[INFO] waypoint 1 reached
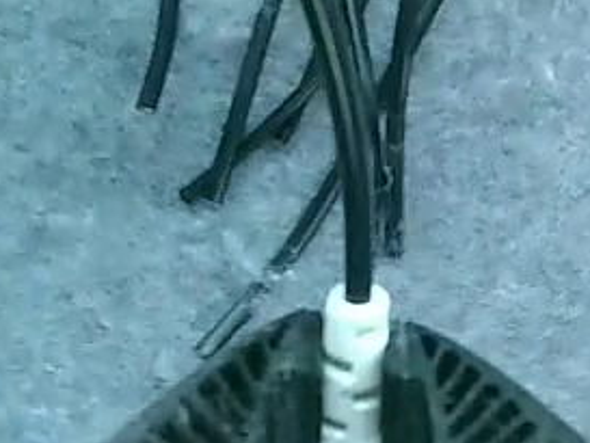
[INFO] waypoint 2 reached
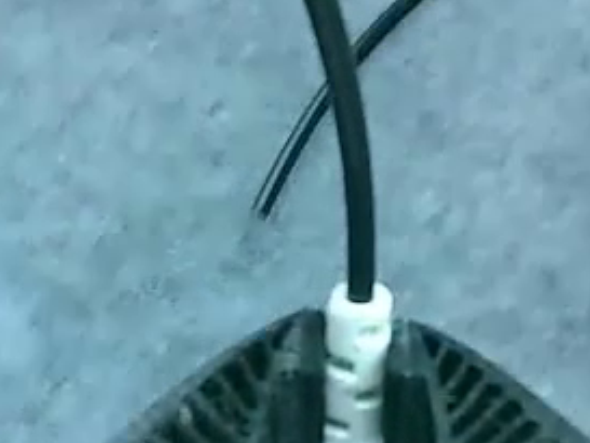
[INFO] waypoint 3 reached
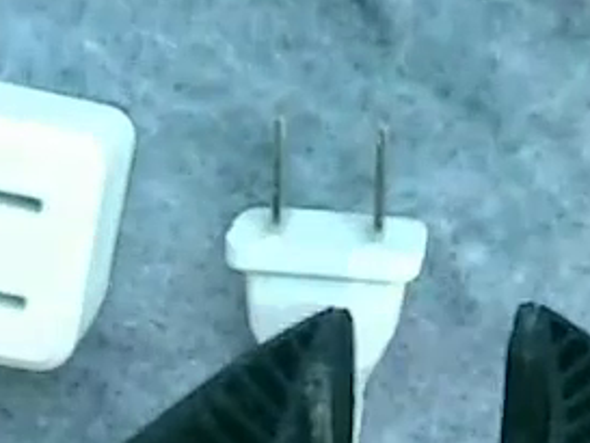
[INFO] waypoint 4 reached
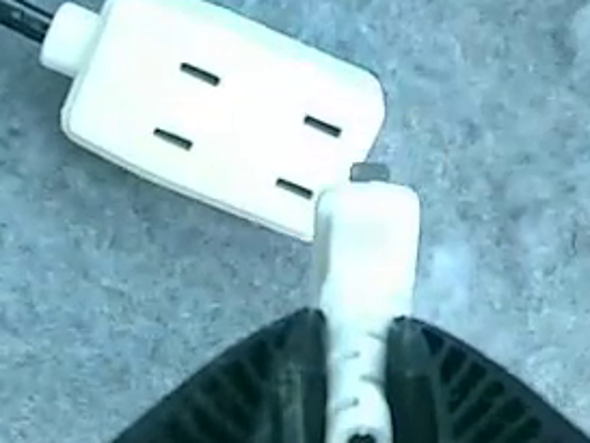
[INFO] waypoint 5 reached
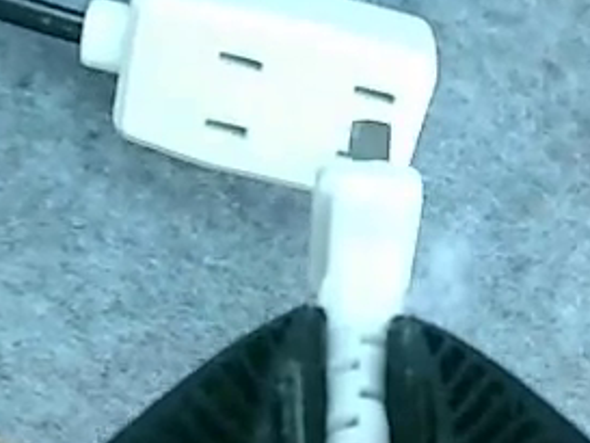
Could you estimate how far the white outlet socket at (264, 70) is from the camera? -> around 0.159 metres
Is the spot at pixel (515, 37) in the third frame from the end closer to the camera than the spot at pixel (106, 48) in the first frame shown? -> yes
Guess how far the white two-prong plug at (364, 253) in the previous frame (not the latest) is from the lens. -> around 0.135 metres
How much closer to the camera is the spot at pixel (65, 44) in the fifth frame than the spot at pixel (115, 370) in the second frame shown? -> 0.068 metres
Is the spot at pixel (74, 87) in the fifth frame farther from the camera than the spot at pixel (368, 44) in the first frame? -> no
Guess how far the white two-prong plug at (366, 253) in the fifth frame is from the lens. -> around 0.135 metres
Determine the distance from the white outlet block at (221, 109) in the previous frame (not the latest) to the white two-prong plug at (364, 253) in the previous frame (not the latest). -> around 0.047 metres
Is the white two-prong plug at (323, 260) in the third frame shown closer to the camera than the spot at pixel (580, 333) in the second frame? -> yes
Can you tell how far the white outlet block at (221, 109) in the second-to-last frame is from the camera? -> around 0.169 metres
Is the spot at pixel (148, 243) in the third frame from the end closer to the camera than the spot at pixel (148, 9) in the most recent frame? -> yes
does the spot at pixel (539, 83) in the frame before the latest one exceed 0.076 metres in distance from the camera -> yes
